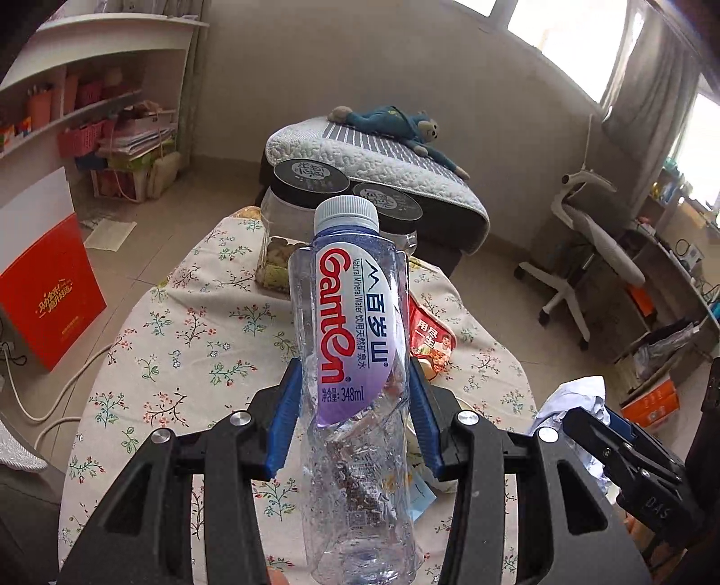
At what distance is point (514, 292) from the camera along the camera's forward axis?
3.753ft

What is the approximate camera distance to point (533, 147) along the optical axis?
97.5cm

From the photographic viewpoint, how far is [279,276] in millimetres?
360

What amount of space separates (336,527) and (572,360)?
1.314m

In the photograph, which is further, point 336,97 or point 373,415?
point 336,97

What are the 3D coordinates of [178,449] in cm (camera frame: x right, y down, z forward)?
(-5.2, 4.5, 6.1)

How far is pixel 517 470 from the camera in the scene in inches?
2.39

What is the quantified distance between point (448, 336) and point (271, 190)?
0.290 m

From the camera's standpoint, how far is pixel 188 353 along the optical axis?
27.1 cm

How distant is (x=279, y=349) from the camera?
0.315 m

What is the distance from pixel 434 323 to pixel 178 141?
4.075ft

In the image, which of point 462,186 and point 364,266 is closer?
point 364,266

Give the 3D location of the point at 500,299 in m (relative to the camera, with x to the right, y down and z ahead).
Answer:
(0.615, 0.008, 1.056)

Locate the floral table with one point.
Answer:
[189,342]

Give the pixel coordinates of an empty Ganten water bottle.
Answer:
[356,342]

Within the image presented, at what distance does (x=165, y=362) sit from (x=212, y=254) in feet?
0.644

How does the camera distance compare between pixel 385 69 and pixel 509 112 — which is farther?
pixel 509 112

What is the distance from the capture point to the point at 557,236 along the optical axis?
46.16 inches

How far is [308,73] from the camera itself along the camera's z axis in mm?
828
